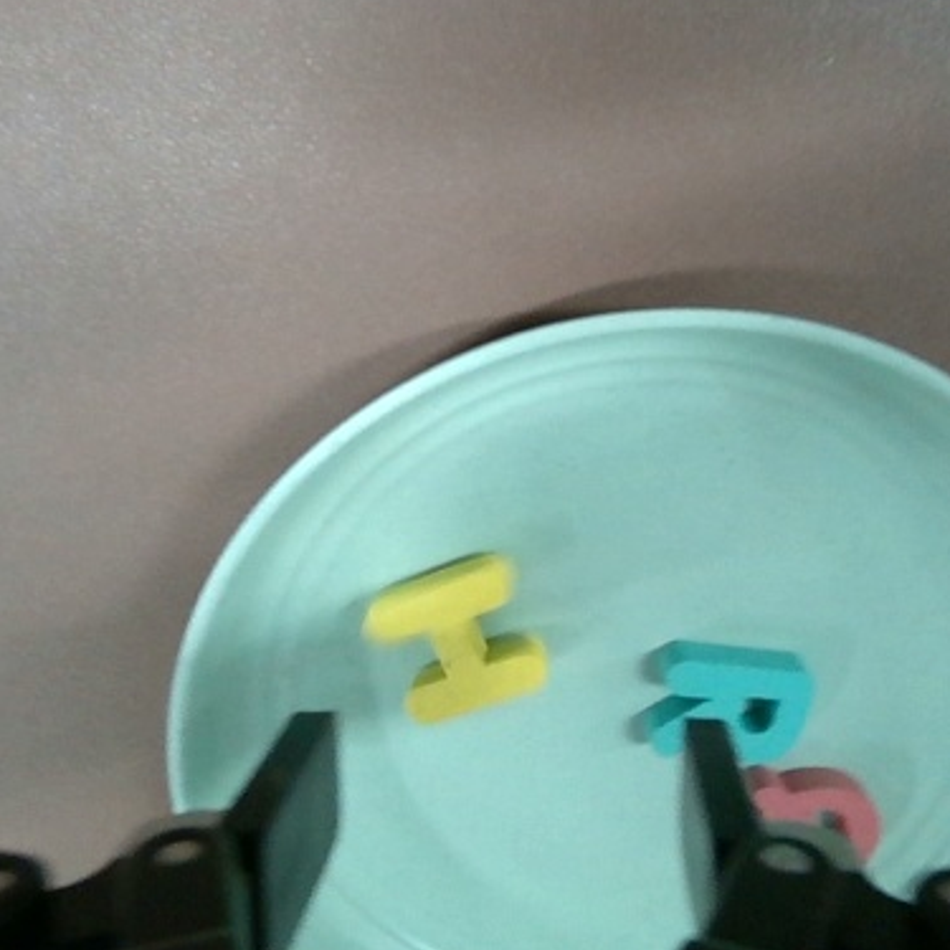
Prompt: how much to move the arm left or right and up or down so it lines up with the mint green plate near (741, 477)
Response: 0.046 metres to the right, then 0.047 metres up

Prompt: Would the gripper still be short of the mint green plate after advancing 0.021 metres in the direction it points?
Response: yes

